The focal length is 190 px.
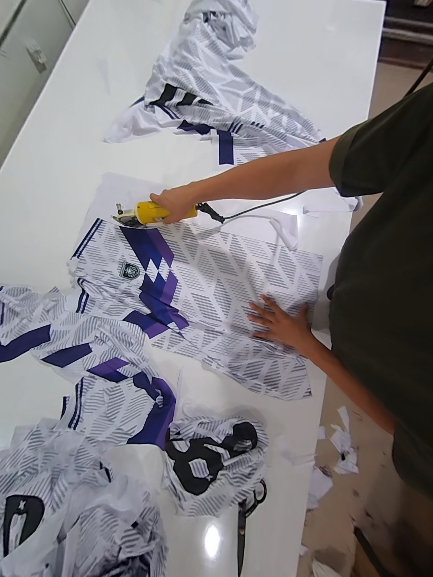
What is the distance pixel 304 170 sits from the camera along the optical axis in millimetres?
349

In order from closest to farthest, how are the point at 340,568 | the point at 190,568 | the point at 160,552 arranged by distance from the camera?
1. the point at 160,552
2. the point at 190,568
3. the point at 340,568

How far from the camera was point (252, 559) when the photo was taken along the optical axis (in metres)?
0.465

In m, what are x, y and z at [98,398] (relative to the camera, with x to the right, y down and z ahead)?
(-0.327, 0.305, 0.534)

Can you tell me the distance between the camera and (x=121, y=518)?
44.8 centimetres

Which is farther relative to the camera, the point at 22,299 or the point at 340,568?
the point at 340,568

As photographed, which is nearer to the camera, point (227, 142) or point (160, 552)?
point (160, 552)

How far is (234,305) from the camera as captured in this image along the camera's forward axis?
1.919 ft

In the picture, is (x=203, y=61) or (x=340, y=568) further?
(x=340, y=568)

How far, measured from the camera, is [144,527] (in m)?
0.454

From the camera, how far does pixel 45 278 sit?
2.065 feet

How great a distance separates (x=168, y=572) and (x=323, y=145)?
3.298ft

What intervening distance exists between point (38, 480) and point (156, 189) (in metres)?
0.850

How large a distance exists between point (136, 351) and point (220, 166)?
0.669 metres

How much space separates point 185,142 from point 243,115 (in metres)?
0.244

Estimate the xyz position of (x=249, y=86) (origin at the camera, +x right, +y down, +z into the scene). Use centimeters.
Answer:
(12.6, -77.2, 73.5)

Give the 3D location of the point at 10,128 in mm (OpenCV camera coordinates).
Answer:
(-904, -702, 846)

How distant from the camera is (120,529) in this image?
0.435 meters

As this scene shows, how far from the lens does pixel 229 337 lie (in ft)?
1.863

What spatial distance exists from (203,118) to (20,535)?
4.018ft

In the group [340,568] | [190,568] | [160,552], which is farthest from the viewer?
[340,568]

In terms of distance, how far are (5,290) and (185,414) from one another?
0.676 metres

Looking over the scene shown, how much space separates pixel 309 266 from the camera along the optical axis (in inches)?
23.88
